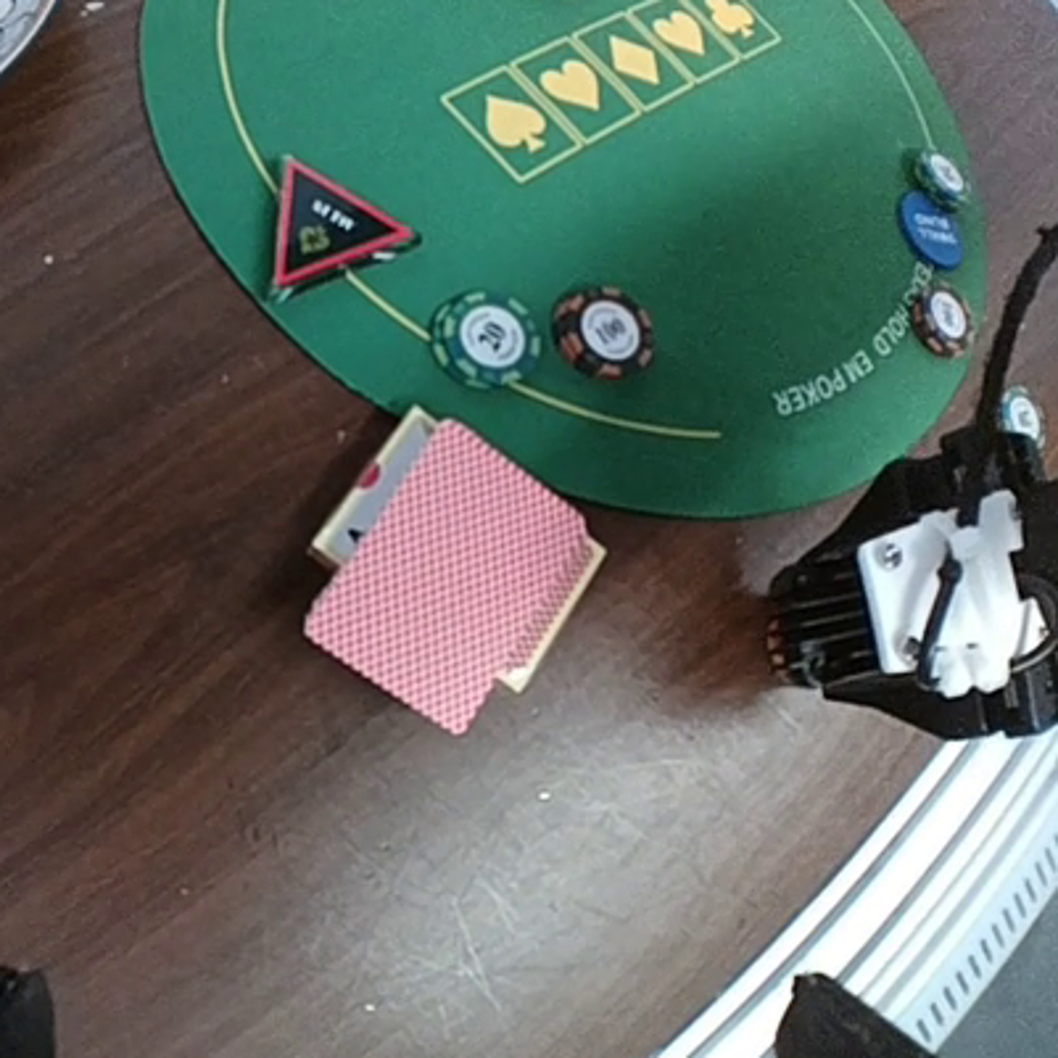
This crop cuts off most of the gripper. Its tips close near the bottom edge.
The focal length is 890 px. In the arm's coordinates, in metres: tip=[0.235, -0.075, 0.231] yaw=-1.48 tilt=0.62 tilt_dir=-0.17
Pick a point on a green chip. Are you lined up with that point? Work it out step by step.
Green chip: pixel (486, 339)
Where the gripper would land if lowered straight down: (297, 826)
Offset right in the image ≈ 0.070 m
Offset up in the image ≈ 0.188 m
Image right, in the arm's axes = (cos(yaw), sin(yaw)) = (cos(-1.48), sin(-1.48)) = (0.091, -0.996)
Image up, in the arm's axes = (-sin(yaw), cos(yaw)) = (0.996, 0.091)
Move = offset right × image right + offset up × image up = 0.070 × (0.091, -0.996) + 0.188 × (0.996, 0.091) = (0.194, -0.053) m
Goal = tip + move = (0.235, -0.075) + (0.194, -0.053) = (0.429, -0.128) m
Length of the move = √(0.194² + (-0.053)²) = 0.201 m
Lined up (within 0.02 m)? 0.201 ≥ 0.02, so no
